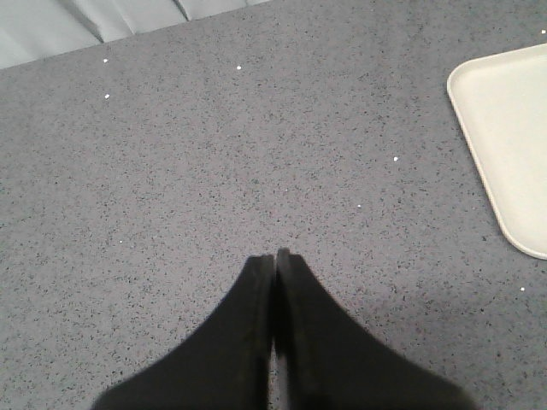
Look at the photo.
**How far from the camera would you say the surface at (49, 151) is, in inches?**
21.7 in.

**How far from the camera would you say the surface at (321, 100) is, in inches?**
18.9 in.

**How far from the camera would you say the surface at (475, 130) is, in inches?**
16.0 in.

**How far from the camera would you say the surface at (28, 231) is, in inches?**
19.2 in.

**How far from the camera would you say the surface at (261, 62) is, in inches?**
21.1 in.

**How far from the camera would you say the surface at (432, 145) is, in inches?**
16.3 in.

